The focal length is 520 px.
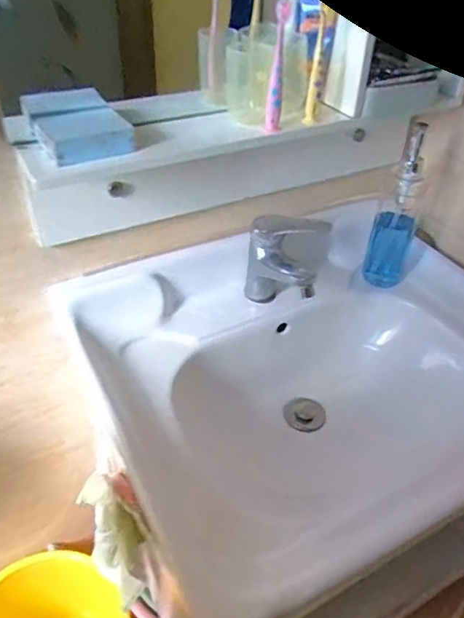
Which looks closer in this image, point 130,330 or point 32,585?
point 130,330

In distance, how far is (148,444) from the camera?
620 mm

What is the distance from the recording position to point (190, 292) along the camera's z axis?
2.585 feet

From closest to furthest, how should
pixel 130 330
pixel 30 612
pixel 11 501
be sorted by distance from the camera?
pixel 130 330 → pixel 11 501 → pixel 30 612

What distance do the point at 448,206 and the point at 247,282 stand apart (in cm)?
36.1

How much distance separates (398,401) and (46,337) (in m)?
0.543

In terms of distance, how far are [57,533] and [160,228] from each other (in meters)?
0.713

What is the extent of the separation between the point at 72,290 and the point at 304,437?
444 millimetres

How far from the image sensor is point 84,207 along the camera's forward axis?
0.651 m

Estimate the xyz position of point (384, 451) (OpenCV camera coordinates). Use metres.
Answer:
(0.239, 0.224, 0.819)

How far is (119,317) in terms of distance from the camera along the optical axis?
73.2 cm

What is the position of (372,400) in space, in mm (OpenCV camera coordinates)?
(226, 148, 837)

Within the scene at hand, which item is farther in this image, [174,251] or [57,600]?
[57,600]

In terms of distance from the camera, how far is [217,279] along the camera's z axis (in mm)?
798

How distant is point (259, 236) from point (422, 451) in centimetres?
40.4

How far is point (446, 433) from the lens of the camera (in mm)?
767

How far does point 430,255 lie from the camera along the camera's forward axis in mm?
888

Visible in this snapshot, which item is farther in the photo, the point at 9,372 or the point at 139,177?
the point at 9,372

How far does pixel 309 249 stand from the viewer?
850 mm

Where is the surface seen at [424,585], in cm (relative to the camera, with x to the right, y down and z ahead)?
(31.4, 45.2, 85.2)

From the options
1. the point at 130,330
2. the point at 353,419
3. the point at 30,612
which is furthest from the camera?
the point at 30,612

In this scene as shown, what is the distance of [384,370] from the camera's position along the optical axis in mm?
833

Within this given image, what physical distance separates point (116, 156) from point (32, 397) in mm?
432
